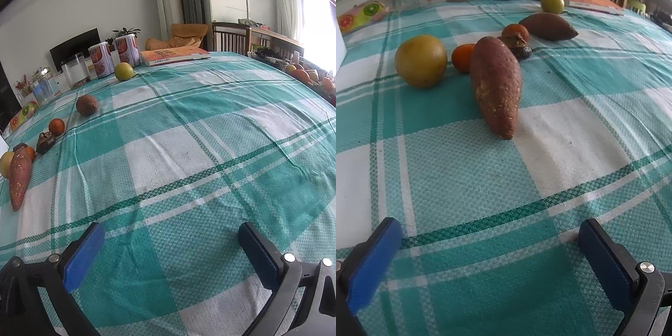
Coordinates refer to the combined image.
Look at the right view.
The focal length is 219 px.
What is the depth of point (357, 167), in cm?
13.6
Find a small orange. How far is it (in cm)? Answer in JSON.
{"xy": [463, 57], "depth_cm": 18.7}
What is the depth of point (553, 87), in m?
0.191
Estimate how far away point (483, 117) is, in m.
0.152
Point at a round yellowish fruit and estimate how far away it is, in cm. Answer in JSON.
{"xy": [420, 60], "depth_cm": 16.0}
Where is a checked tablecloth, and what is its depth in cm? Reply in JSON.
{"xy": [562, 137], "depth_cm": 15.1}
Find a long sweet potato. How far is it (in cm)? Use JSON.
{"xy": [497, 85], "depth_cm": 14.4}
